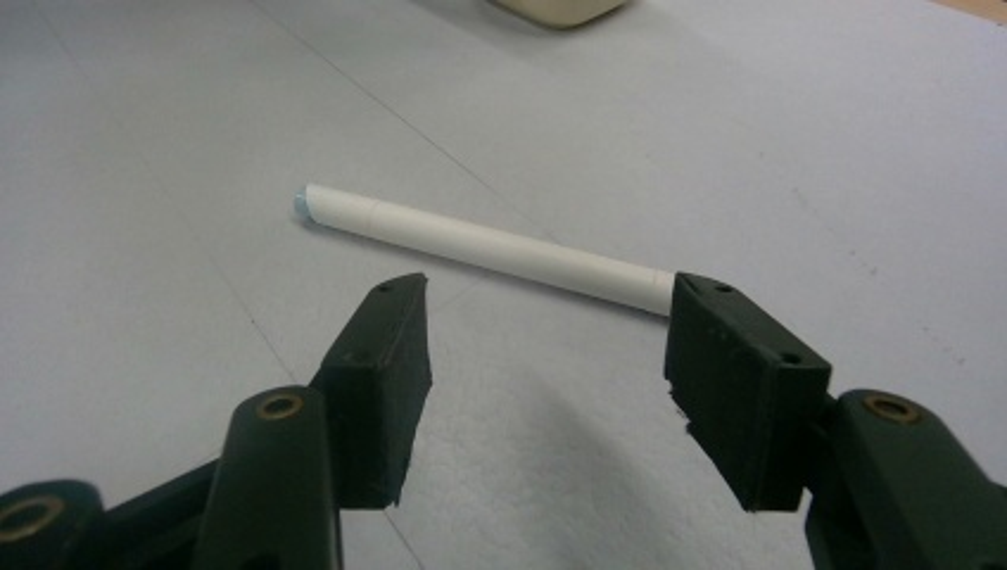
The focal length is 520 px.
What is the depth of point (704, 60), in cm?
25.2
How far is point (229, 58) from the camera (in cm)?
24.6
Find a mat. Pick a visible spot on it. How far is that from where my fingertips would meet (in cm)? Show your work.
Where the fingertips would meet: at (543, 314), depth: about 11.2 cm
Mat: at (488, 245), depth: about 16.2 cm
Forward = object depth - fingertip depth = 16.2 - 11.2 = 5.0 cm
Right of the fingertips: about -1.3 cm
Down from the fingertips: about -1.9 cm
Distance = sqrt(forward^2 + right^2 + down^2) = sqrt(5.0^2 + (-1.3)^2 + (-1.9)^2) = 5.5 cm
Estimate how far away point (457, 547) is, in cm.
11.8
